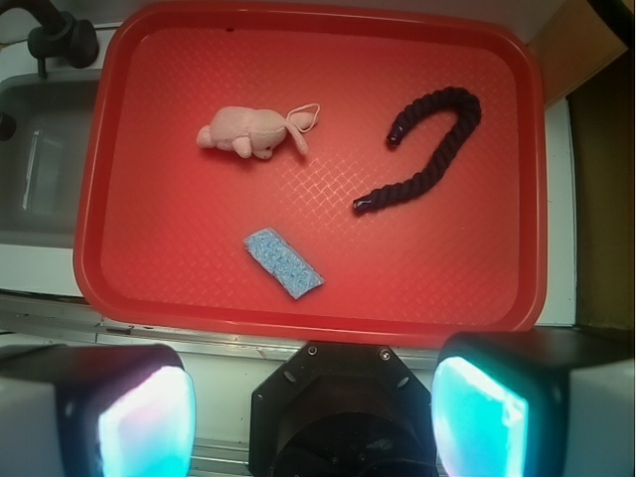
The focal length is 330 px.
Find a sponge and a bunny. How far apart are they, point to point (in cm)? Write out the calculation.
Sponge: pixel (285, 263), depth ~ 27.7 cm
Bunny: pixel (250, 132), depth ~ 26.8 cm
Gap across the image ~ 11.2 cm
Depth gap = 27.7 - 26.8 = 0.9 cm
Total distance = sqrt(gap across the image**2 + depth gap**2) = sqrt(11.2**2 + 0.9**2) = 11.2 cm
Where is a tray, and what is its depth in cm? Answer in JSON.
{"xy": [536, 199], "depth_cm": 27.8}
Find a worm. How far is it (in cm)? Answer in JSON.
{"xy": [451, 145], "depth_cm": 29.0}
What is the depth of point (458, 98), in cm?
29.3
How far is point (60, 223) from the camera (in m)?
0.313
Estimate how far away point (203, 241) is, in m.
0.297
